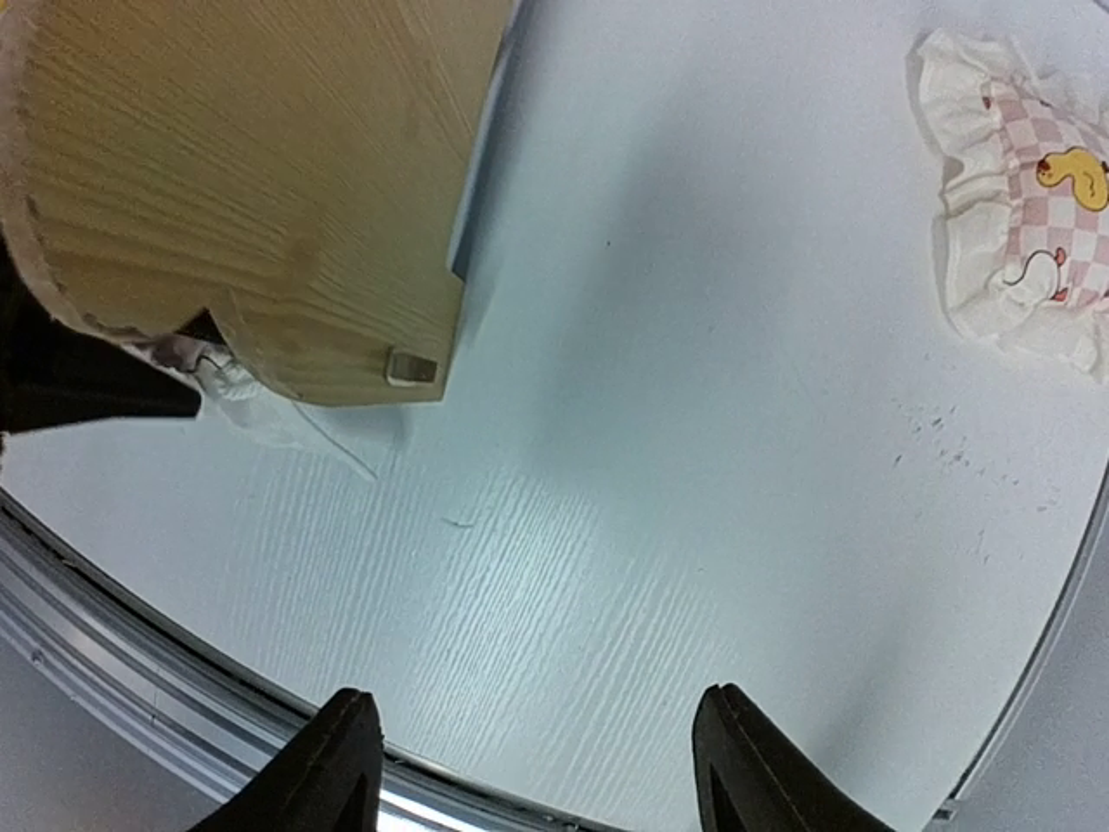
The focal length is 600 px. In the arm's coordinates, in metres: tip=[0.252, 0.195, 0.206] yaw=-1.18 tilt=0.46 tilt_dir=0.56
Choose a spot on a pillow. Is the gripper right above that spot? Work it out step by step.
Pillow: pixel (1031, 227)
Going straight down, the gripper lands at: (573, 514)
Offset right in the picture: about 0.249 m
Offset up in the picture: about 0.146 m
Picture right, in the arm's axes = (cos(yaw), sin(yaw)) = (cos(-1.18), sin(-1.18)) = (0.381, -0.925)
Picture up, in the arm's axes = (-sin(yaw), cos(yaw)) = (0.925, 0.381)
Move = offset right * picture right + offset up * picture up = 0.249 * (0.381, -0.925) + 0.146 * (0.925, 0.381) = (0.230, -0.175) m
Goal = tip + move = (0.252, 0.195) + (0.230, -0.175) = (0.482, 0.020) m
Distance to move = sqrt(0.230^2 + (-0.175)^2) = 0.289 m
Lined up (within 0.02 m)? 0.289 >= 0.02, so no
